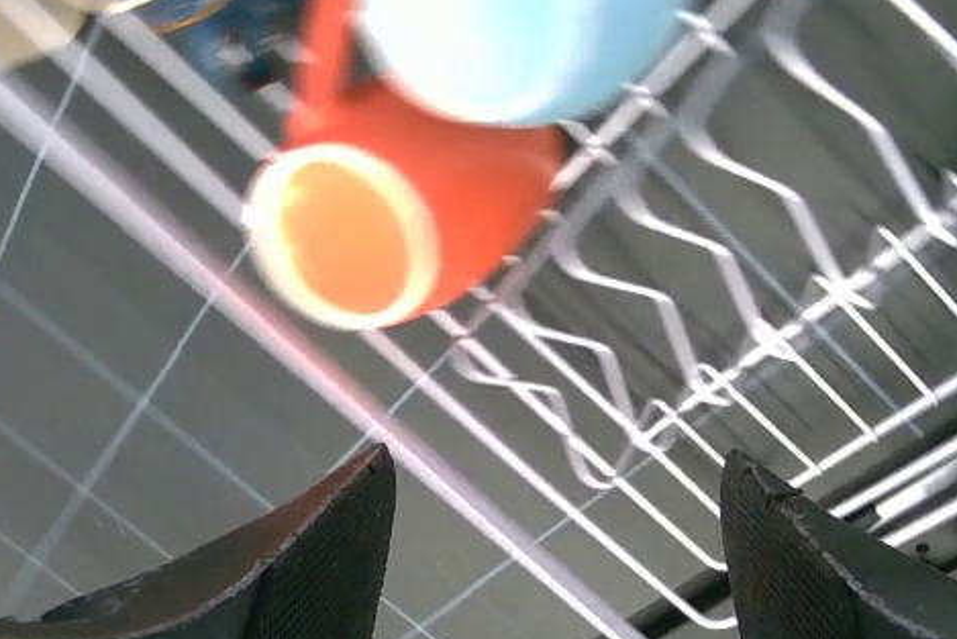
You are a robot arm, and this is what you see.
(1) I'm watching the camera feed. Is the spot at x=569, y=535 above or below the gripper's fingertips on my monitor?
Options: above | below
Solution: below
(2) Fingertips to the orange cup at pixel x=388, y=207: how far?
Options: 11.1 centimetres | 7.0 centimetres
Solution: 11.1 centimetres
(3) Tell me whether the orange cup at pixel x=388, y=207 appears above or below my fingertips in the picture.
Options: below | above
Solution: above
